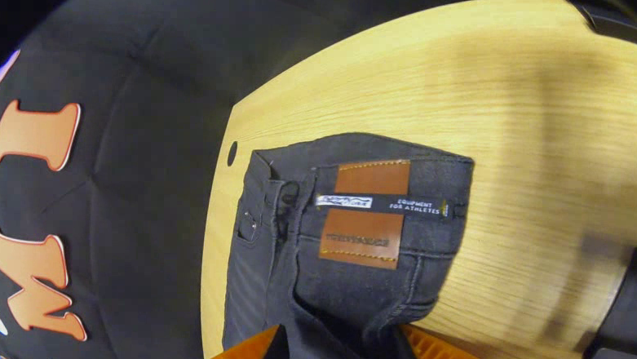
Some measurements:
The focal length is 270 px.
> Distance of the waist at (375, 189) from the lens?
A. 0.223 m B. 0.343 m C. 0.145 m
C.
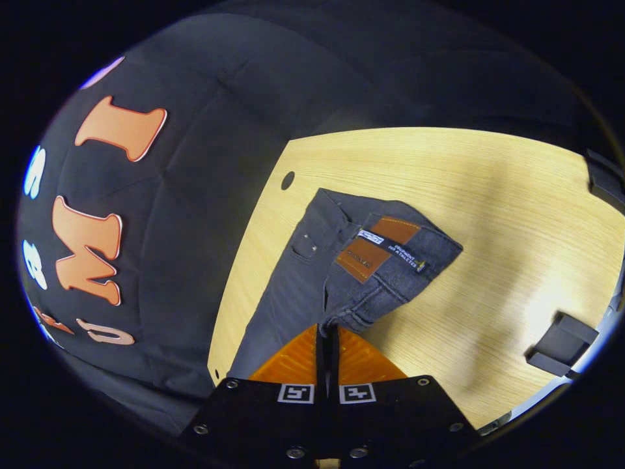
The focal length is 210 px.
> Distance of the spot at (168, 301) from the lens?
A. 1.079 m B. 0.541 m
B.
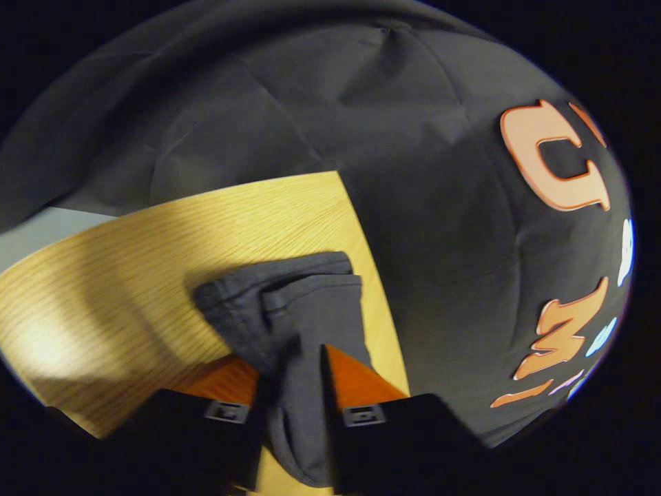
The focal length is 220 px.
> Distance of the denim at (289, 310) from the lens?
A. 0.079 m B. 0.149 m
B.
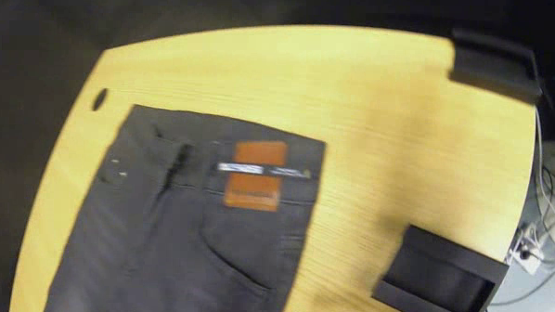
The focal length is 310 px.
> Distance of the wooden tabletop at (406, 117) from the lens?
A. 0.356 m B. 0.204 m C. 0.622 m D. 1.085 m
B.
